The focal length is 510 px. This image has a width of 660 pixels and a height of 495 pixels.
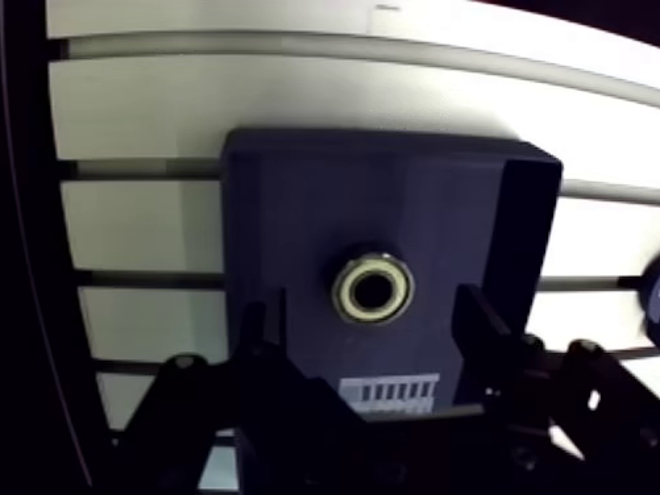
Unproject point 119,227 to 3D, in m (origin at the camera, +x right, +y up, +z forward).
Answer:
(-0.087, 0.009, 0.197)

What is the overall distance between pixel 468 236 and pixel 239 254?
0.317 feet

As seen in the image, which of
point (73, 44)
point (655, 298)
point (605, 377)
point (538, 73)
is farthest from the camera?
point (655, 298)

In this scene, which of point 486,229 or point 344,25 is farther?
point 486,229

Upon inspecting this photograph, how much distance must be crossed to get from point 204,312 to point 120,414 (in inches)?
3.26

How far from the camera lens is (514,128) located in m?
0.199

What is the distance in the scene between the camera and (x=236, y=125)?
0.185 meters

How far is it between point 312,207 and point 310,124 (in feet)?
0.106

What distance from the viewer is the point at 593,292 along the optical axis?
243mm

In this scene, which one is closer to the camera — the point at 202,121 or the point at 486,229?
the point at 202,121

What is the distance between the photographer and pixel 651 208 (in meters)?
0.225

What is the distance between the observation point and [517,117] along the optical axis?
0.197 metres

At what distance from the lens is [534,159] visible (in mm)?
179

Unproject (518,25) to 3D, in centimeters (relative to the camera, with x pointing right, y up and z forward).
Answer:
(7.7, 8.9, 18.0)

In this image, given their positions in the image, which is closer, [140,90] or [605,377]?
[605,377]

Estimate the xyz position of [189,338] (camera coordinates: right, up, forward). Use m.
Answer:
(-0.064, -0.042, 0.224)

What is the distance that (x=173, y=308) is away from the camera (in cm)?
21.6

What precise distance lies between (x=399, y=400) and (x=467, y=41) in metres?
0.171

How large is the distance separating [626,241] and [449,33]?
0.470 feet

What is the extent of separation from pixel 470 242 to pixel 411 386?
79 mm

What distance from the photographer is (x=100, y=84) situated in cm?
17.1

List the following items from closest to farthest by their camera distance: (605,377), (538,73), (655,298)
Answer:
(605,377) < (538,73) < (655,298)

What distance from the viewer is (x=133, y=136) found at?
0.596ft
